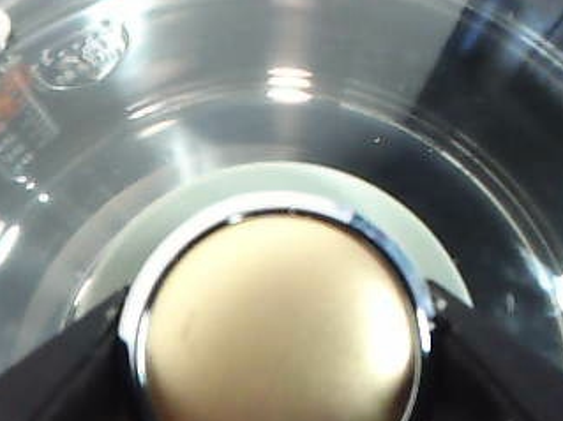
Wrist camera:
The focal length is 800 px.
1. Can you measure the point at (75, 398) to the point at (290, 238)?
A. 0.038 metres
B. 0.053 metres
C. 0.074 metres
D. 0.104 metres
A. 0.038 metres
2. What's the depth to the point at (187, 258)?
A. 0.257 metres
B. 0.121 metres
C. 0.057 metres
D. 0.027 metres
B. 0.121 metres
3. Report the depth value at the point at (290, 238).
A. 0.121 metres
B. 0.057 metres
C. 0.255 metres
A. 0.121 metres
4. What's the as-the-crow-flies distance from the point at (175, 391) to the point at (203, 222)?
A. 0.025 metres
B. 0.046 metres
A. 0.025 metres
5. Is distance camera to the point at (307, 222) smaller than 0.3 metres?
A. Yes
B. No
A. Yes
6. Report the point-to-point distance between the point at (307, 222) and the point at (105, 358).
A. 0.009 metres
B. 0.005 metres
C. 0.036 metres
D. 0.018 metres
C. 0.036 metres
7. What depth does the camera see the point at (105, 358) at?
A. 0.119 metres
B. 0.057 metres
A. 0.119 metres
